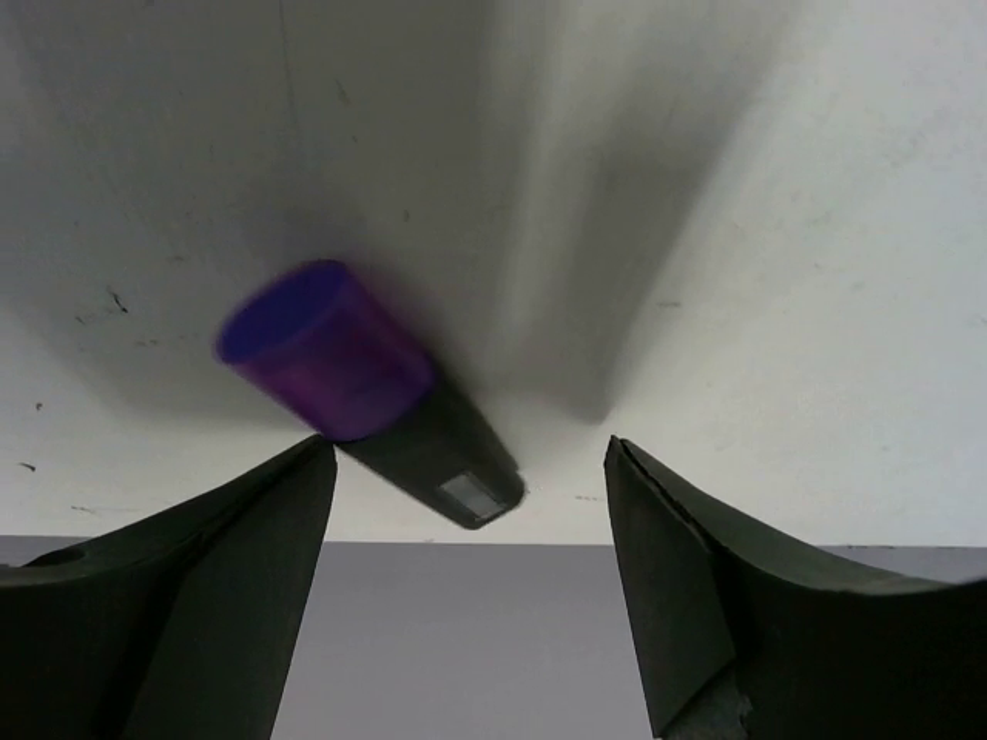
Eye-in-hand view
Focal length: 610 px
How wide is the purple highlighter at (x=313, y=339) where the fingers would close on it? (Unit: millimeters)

27 mm

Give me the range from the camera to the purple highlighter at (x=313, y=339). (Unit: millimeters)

99 mm

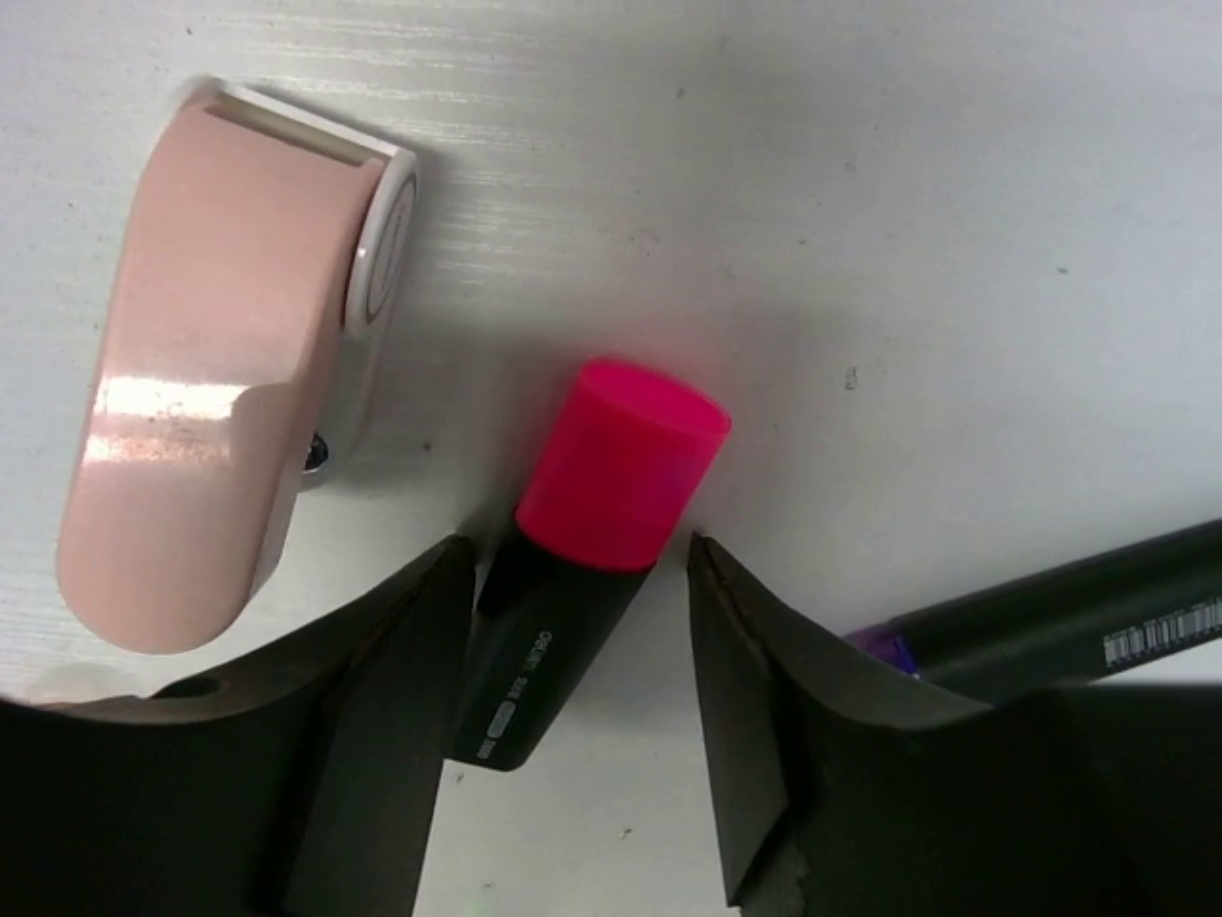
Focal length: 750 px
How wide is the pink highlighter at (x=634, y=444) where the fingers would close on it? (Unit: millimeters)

25 mm

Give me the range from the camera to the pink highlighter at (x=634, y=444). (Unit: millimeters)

117 mm

